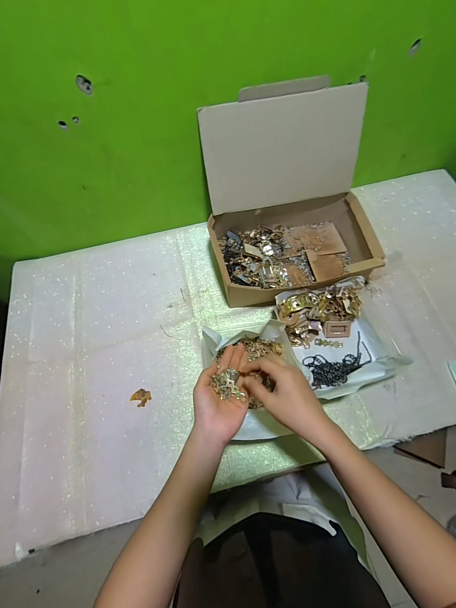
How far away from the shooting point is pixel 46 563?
96.1 centimetres

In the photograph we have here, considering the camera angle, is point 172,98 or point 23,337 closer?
point 172,98

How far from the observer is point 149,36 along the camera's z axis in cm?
37.6

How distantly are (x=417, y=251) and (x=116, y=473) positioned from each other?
81.6 cm

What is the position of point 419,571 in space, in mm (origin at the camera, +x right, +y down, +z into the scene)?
(184, 257, 247)

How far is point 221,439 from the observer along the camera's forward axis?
1.122 ft

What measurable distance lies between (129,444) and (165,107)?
620mm

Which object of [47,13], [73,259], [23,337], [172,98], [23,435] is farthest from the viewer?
[73,259]

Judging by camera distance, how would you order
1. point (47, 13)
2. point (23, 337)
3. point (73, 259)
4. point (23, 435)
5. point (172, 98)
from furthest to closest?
point (73, 259)
point (23, 337)
point (23, 435)
point (172, 98)
point (47, 13)

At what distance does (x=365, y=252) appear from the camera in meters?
0.555

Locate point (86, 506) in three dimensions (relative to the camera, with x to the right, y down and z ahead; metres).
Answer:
(-0.251, 0.360, 0.457)

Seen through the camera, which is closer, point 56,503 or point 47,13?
point 47,13

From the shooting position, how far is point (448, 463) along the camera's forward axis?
1.030m

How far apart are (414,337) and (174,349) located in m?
0.513

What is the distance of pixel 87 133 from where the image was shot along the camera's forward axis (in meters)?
0.444

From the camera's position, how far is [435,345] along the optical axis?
536mm

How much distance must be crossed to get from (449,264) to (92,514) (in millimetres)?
905

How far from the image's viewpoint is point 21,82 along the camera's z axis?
1.213ft

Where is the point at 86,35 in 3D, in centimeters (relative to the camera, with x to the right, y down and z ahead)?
(-19.3, -36.6, 35.0)

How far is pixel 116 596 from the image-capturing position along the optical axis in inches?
9.90

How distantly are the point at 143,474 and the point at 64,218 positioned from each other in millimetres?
577

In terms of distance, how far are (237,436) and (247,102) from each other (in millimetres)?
569

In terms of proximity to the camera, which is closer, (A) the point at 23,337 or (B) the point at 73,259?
(A) the point at 23,337
